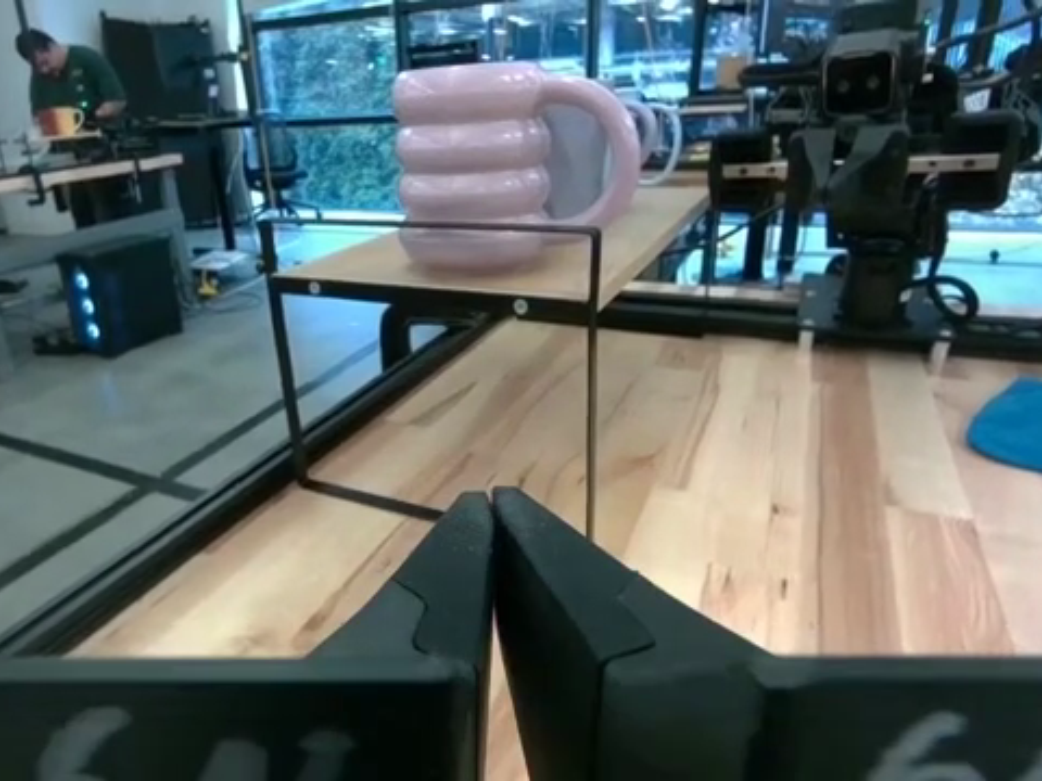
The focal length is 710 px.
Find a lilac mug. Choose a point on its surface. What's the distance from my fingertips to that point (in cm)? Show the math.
Where the fingertips would meet: pixel (485, 521), depth ≈ 11.0 cm
Lilac mug: pixel (467, 107), depth ≈ 37.0 cm
Forward = object depth - fingertip depth = 37.0 - 11.0 = 26.0 cm
Right of the fingertips ≈ 1.5 cm
Down from the fingertips ≈ -17.3 cm
Distance = sqrt(forward^2 + right^2 + down^2) = sqrt(26.0^2 + 1.5^2 + (-17.3)^2) = 31.3 cm
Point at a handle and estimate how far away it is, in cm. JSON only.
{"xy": [574, 90], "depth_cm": 35.9}
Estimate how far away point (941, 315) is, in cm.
64.6
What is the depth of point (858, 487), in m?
0.442
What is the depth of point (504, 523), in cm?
9.2
